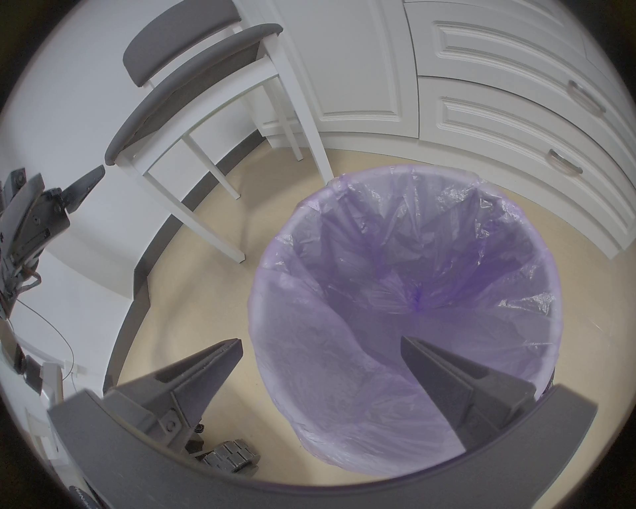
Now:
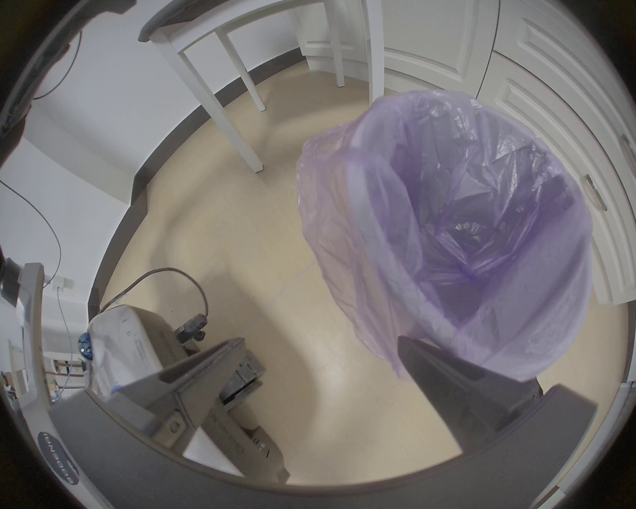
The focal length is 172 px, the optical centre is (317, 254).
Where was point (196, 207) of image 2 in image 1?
[192, 300]
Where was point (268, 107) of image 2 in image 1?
[242, 193]
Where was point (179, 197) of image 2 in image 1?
[176, 290]
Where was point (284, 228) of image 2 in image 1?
hidden
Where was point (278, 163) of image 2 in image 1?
[257, 251]
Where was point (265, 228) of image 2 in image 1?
hidden
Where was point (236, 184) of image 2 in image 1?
[223, 275]
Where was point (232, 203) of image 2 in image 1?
[223, 294]
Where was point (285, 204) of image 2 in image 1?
hidden
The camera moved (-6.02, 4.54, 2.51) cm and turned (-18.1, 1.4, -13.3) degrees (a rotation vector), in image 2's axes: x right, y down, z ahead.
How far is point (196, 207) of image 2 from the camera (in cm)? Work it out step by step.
In image 1: (192, 300)
Lens distortion: too large to triangulate
Estimated depth ≈ 47.6 cm
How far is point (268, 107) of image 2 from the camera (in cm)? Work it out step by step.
In image 1: (242, 193)
Lens distortion: too large to triangulate
Estimated depth ≈ 55.7 cm
